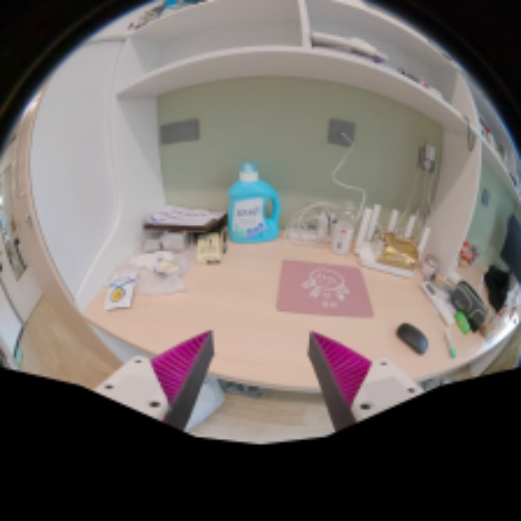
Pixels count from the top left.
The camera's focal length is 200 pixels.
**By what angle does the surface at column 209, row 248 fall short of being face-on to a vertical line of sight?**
5 deg

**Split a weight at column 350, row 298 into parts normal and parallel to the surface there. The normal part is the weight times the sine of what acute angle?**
89 deg

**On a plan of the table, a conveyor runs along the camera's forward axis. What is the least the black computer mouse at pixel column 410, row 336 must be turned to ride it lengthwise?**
35 deg

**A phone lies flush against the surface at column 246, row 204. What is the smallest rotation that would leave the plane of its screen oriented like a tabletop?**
87 deg

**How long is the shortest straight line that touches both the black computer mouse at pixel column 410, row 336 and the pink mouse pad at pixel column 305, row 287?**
0.085 m

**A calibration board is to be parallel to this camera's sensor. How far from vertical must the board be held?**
37 deg

